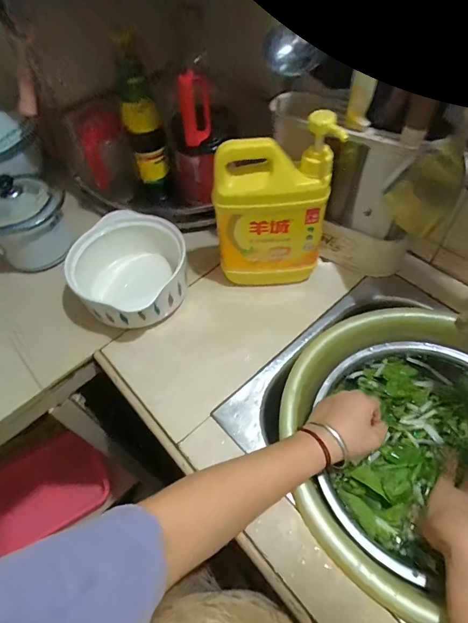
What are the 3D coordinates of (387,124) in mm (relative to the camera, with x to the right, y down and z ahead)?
(178, -218, 427)

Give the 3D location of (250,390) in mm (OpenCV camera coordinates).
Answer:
(22, 106, 495)

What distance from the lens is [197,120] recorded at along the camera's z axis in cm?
54.2

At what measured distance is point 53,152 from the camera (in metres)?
0.690

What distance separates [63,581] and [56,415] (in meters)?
0.377

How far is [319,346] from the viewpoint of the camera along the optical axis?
522 mm

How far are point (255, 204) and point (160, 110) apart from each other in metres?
0.272

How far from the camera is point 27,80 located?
0.557 m

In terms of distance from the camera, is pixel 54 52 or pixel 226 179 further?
pixel 54 52

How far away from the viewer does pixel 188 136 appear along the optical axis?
554 mm

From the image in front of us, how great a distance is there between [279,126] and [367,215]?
17.4 centimetres

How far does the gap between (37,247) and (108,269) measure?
0.410 feet

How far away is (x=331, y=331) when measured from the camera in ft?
1.752

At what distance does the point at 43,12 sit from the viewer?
0.532 meters

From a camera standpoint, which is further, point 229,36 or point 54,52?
point 54,52

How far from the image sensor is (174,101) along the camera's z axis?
1.894ft

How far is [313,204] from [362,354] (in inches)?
9.11

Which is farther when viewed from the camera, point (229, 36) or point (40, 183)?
point (40, 183)

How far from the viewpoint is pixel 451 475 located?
1.525 feet

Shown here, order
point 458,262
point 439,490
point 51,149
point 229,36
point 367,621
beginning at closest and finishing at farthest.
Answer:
1. point 367,621
2. point 439,490
3. point 229,36
4. point 458,262
5. point 51,149

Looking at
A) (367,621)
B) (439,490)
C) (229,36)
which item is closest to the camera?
(367,621)

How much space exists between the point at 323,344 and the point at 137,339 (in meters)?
0.274

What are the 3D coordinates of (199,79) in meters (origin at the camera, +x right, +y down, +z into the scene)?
(-0.048, -0.324, 0.512)
